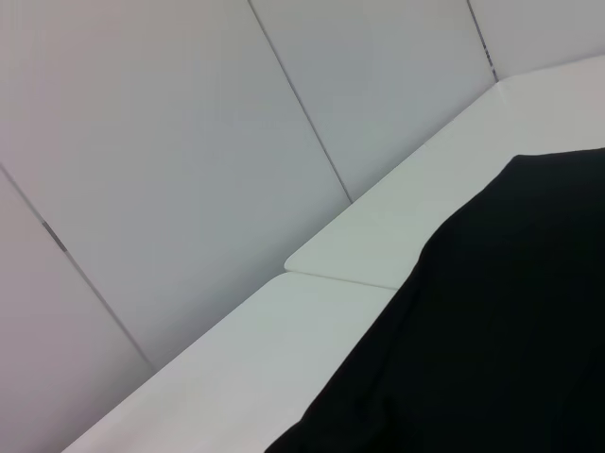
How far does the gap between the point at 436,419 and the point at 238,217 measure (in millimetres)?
483

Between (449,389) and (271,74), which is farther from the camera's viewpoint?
(271,74)

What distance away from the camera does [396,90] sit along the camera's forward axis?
3.115ft

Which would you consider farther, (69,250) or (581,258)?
(69,250)

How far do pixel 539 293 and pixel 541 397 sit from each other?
11.6 cm

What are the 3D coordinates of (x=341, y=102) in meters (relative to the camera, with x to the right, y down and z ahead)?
(0.052, -0.198, 0.898)

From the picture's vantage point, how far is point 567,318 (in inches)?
17.50

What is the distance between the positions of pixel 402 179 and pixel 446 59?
0.860 feet

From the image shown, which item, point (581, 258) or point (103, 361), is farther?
point (103, 361)

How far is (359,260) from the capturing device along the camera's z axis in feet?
2.351

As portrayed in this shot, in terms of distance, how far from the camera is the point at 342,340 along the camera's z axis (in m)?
0.581

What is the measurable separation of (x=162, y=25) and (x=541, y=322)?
0.581m

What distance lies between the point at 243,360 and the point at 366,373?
0.190 metres

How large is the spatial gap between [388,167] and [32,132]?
0.538 metres

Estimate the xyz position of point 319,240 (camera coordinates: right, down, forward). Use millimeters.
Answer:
(17, 17, 839)

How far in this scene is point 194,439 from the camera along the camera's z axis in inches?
22.02

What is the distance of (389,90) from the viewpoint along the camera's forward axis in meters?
0.942

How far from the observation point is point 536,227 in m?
0.572

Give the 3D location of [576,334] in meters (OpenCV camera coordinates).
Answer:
(0.197, 0.078, 0.426)

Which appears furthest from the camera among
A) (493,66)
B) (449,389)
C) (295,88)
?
(493,66)

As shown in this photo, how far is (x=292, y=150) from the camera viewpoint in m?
0.864

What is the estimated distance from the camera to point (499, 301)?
1.641 feet

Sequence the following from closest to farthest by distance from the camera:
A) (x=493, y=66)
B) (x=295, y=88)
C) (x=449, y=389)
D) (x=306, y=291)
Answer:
(x=449, y=389) → (x=306, y=291) → (x=295, y=88) → (x=493, y=66)
